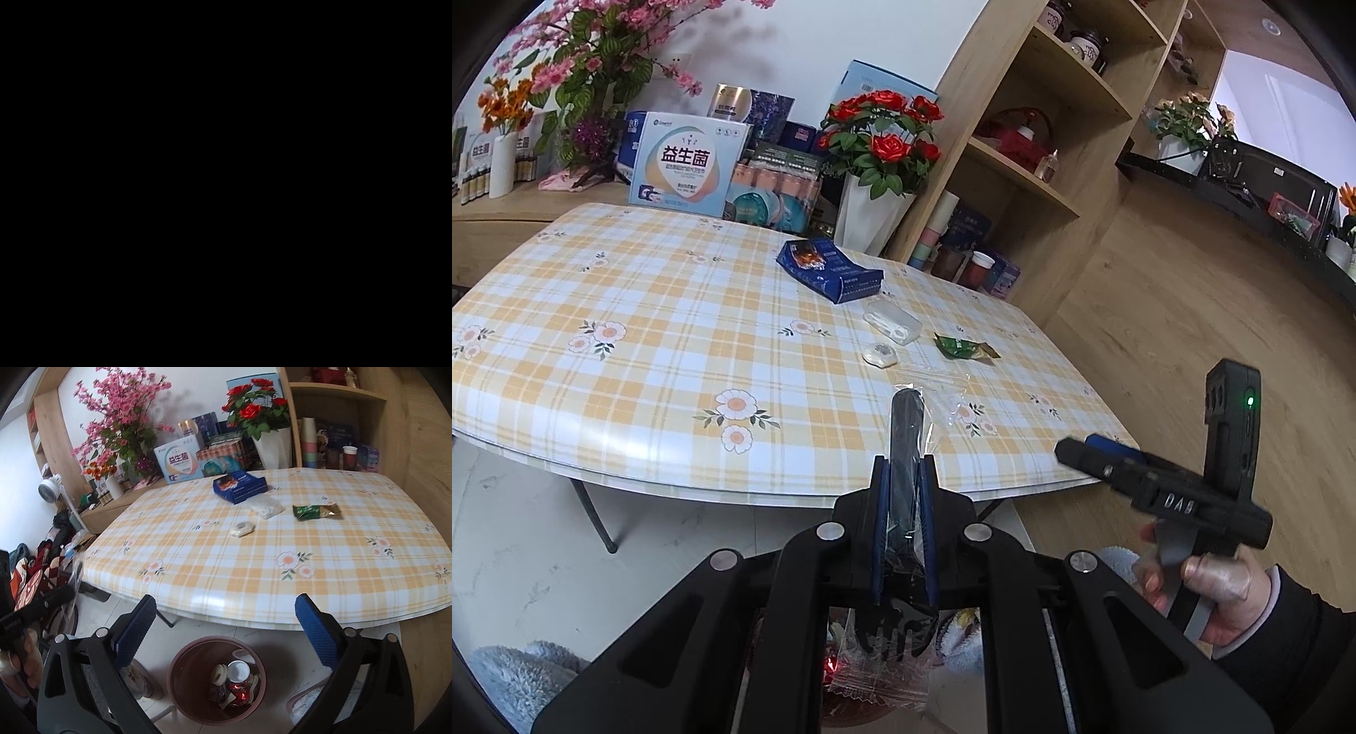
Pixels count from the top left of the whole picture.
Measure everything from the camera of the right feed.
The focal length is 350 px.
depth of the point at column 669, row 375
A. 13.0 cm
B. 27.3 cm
B. 27.3 cm
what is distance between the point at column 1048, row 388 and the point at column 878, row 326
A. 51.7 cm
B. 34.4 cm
B. 34.4 cm
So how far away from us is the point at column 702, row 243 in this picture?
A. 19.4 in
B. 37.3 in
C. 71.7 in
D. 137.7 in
A. 19.4 in
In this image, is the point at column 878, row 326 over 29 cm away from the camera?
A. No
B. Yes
B. Yes
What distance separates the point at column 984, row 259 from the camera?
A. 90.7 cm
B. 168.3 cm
A. 90.7 cm
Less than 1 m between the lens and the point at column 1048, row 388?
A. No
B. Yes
B. Yes
